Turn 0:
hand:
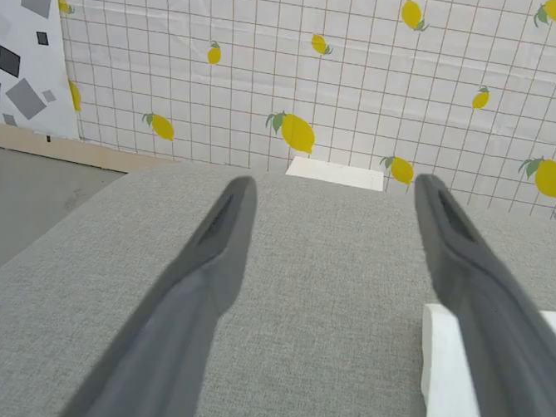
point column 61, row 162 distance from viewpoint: 120.2 cm.
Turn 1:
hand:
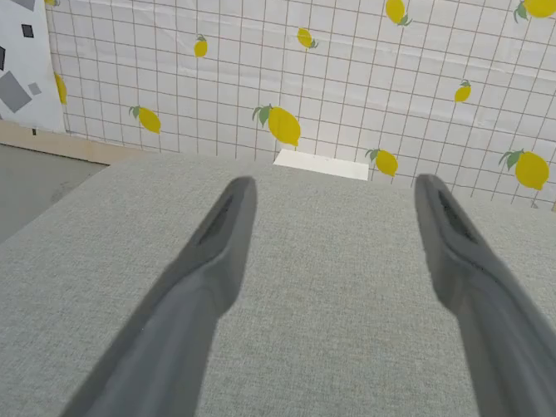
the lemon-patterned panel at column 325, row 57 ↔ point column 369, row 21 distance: 12.2 cm.
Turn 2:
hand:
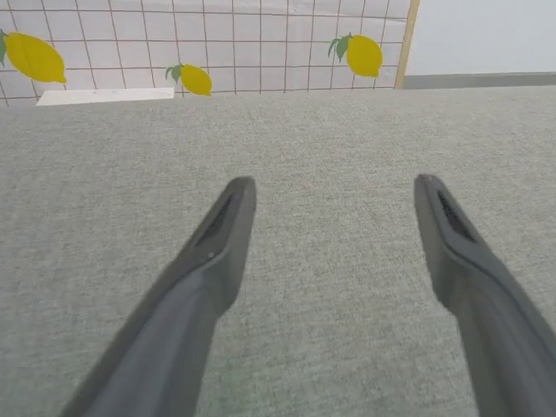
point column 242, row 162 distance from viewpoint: 22.3 cm.
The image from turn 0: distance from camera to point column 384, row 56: 81.6 cm.
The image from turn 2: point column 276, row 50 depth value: 75.8 cm.
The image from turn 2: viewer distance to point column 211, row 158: 22.7 cm.
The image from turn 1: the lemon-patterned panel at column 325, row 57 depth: 86.2 cm.
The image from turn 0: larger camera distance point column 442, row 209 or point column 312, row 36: Point column 312, row 36.
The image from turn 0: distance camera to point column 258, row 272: 32.4 cm.
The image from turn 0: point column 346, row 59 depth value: 83.9 cm.
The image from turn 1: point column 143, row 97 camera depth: 101.8 cm.
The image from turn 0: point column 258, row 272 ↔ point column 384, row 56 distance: 66.0 cm.
